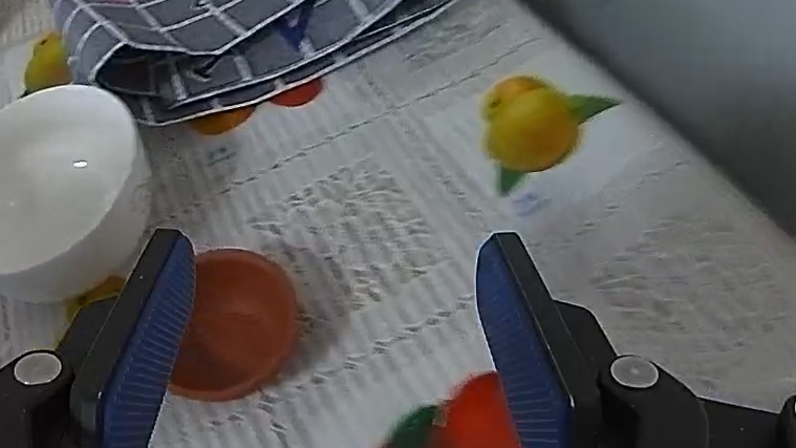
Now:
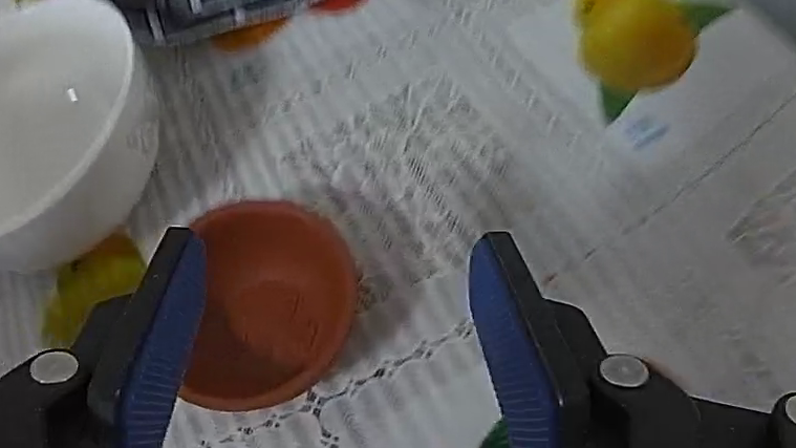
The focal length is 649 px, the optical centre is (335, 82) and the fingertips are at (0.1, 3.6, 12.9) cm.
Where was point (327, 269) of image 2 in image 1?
[278, 304]
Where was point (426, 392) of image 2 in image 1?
[351, 395]
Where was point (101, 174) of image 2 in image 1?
[107, 229]
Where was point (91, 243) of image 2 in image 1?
[95, 283]
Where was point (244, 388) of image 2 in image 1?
[212, 385]
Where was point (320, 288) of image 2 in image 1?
[271, 317]
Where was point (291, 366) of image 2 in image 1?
[248, 371]
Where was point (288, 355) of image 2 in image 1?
[246, 364]
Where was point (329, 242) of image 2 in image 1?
[281, 284]
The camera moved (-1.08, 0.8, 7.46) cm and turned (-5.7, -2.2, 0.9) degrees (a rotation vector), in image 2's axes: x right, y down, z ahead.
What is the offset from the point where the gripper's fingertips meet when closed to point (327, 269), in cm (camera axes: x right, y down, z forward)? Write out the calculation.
Same point in image 1: (278, 304)
Lens distortion: too large to triangulate
Estimated depth: about 19.6 cm
Right of the camera: about -0.2 cm
Down from the camera: about 5.8 cm
Offset = (right, down, depth) - fingertips = (-0.2, 5.8, 19.6) - (0.1, 3.6, 12.9) = (-0.3, 2.2, 6.7) cm
Between the fingers? no
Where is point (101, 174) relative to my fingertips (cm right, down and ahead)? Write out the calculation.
Same point in image 1: (107, 229)
Lens distortion: too large to triangulate
Estimated depth: about 20.7 cm
Right of the camera: about -7.9 cm
Down from the camera: about 3.1 cm
Offset = (right, down, depth) - fingertips = (-7.9, 3.1, 20.7) - (0.1, 3.6, 12.9) = (-8.0, -0.5, 7.8) cm
Between the fingers? no
